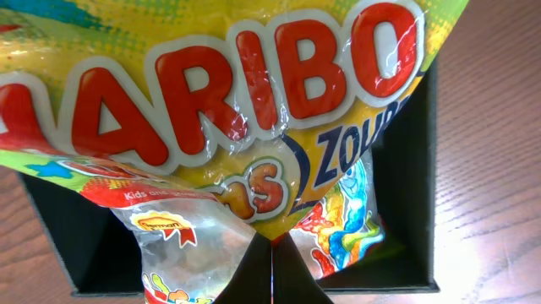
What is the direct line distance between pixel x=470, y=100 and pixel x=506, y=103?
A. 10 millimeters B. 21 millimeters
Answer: B
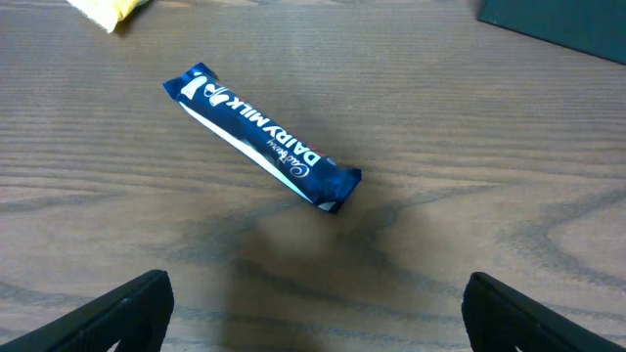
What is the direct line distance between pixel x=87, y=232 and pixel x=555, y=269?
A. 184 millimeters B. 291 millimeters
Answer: B
